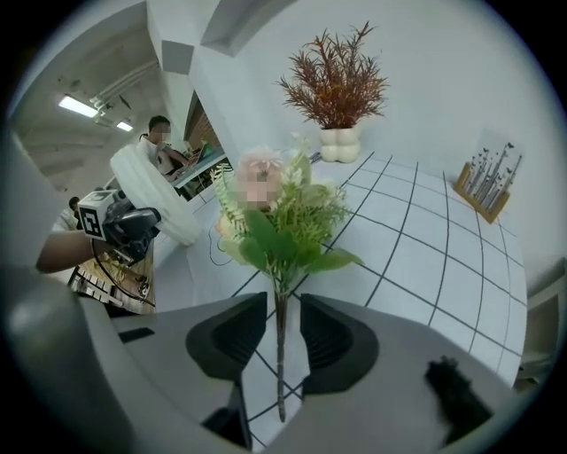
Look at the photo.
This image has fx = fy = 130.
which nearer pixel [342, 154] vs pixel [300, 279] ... Pixel [300, 279].
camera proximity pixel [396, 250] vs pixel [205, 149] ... Pixel [396, 250].
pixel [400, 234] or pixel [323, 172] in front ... Pixel [400, 234].
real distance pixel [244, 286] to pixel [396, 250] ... 0.188 metres.
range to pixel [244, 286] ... 0.155 metres.
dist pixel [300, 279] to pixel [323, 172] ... 0.237 metres.
